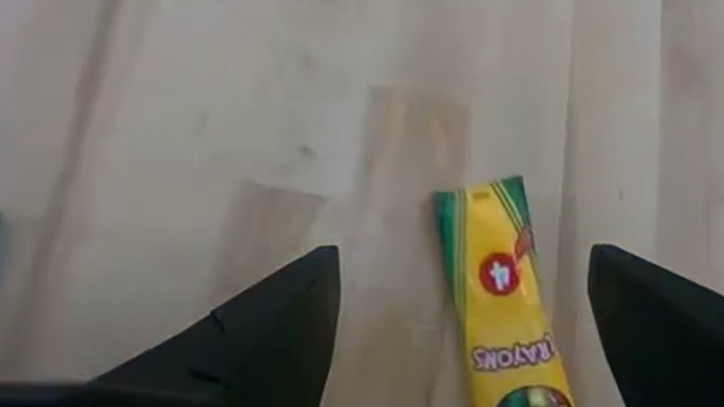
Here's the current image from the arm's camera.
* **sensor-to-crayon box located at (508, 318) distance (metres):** 0.19
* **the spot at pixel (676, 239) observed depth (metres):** 0.23
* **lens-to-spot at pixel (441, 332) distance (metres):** 0.21
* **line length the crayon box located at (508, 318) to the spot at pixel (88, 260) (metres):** 0.15
